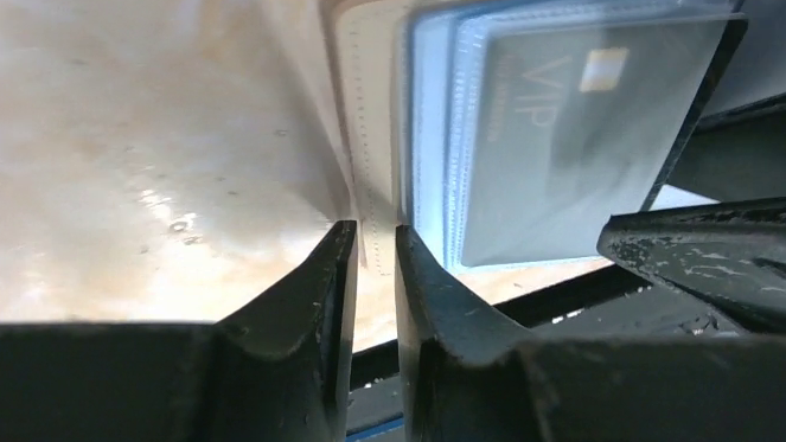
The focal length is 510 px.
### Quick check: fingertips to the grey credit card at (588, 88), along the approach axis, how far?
0.3 in

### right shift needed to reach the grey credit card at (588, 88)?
yes

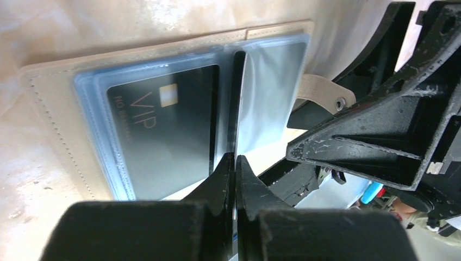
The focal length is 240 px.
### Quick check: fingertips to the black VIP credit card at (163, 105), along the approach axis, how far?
0.4 in

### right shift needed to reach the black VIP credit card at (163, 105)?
no

